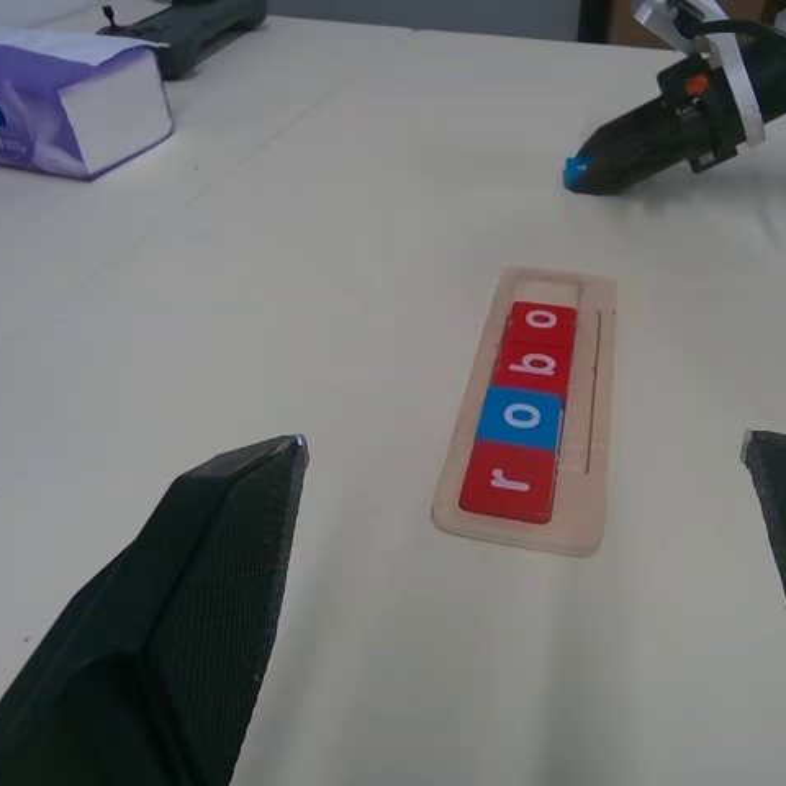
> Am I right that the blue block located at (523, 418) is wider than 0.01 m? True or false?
true
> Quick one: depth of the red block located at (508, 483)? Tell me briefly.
Looking through the camera, the red block located at (508, 483) is about 0.205 m away.
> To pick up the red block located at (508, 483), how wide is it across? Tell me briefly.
The width across the red block located at (508, 483) works out to 0.027 m.
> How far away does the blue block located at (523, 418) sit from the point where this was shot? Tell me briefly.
The camera sees the blue block located at (523, 418) at a depth of 0.224 m.
